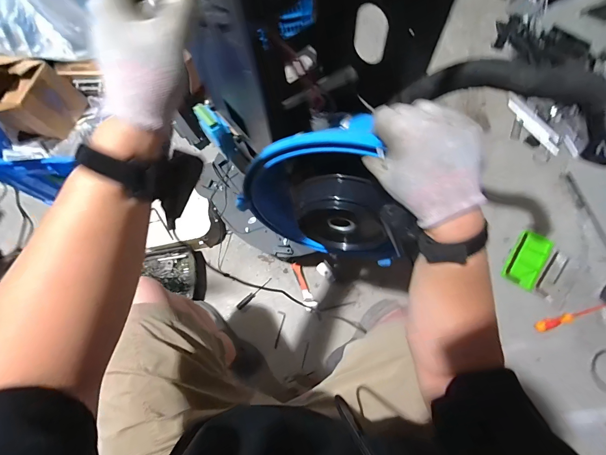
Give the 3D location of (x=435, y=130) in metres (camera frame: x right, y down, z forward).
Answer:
(0.119, -0.087, 0.279)

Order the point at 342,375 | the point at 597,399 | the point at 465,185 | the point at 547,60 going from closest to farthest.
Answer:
the point at 465,185, the point at 342,375, the point at 597,399, the point at 547,60

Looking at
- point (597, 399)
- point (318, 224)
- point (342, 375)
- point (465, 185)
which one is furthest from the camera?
point (597, 399)

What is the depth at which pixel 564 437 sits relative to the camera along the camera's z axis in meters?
0.886

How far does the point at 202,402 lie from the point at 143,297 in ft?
0.624

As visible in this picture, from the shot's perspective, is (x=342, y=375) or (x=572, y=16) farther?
(x=572, y=16)

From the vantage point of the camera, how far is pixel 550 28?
3.814 ft

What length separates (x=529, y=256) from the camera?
0.980 metres

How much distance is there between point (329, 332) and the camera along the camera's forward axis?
989mm

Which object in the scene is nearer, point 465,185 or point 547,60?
point 465,185

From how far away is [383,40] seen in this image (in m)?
0.620

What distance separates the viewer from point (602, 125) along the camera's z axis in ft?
1.679

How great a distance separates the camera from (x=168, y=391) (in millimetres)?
468

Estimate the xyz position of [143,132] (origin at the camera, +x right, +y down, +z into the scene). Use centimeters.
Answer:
(-13.0, -7.8, 25.3)

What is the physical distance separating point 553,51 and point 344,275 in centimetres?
111.6

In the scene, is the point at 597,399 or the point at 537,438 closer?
the point at 537,438

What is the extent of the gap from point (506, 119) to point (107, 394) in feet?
4.658

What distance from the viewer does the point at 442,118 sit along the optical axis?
0.933ft

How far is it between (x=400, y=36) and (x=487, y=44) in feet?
3.294

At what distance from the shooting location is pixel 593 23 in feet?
3.656

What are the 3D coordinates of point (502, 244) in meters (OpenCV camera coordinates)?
(0.660, 0.057, 1.028)

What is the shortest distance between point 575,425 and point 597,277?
17.64 inches

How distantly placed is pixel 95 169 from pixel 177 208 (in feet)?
0.303
